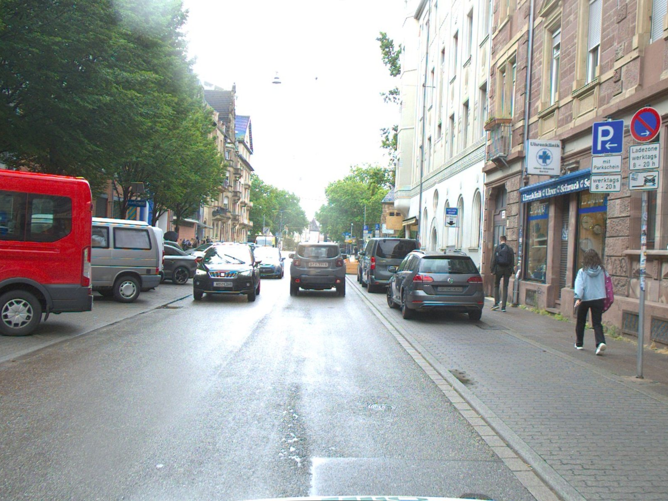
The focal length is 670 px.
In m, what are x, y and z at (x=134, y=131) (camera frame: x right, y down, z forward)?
(-6.30, -3.59, 21.29)

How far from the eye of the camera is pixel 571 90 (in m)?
16.1

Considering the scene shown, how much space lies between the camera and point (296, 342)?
35.3 feet

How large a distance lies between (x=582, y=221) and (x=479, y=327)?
13.1ft

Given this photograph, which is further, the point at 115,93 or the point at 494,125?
the point at 494,125

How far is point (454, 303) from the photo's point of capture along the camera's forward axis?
14036 mm

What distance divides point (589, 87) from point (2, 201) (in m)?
11.9

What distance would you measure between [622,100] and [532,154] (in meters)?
3.63

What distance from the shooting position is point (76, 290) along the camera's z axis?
10.8 metres

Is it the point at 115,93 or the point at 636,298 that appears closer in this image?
the point at 636,298

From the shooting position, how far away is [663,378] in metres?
8.32

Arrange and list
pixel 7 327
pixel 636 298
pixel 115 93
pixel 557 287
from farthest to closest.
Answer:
1. pixel 115 93
2. pixel 557 287
3. pixel 636 298
4. pixel 7 327

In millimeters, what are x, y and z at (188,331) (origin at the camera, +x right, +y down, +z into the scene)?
(-2576, 1366, 11991)

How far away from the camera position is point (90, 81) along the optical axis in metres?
17.4

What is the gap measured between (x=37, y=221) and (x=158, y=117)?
36.5 ft

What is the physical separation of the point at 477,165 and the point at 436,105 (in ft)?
35.5

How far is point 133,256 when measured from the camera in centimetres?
1690

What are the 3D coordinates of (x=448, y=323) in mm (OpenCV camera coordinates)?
(2399, 1452, 14122)

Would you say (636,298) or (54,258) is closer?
(54,258)

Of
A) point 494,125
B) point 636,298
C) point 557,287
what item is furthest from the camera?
point 494,125

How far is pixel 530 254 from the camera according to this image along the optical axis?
19.2 metres

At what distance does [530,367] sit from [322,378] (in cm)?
286

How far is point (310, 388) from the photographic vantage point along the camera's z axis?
740cm
